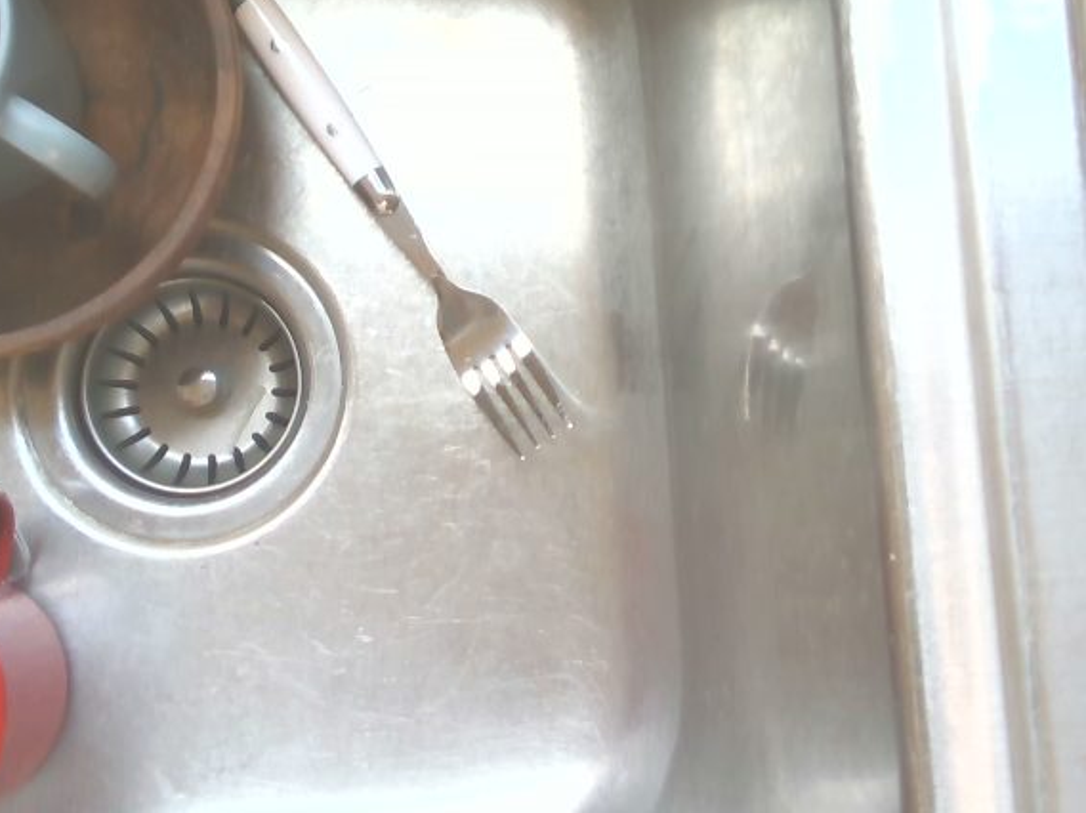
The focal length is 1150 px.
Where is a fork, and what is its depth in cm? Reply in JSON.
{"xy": [489, 350], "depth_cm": 40.3}
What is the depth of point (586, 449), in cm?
40.1
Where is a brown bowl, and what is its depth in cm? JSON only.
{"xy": [23, 273], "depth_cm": 39.7}
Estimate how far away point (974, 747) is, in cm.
20.6
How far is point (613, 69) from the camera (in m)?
0.41
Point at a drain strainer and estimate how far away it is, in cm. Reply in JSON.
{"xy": [193, 384], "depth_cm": 42.5}
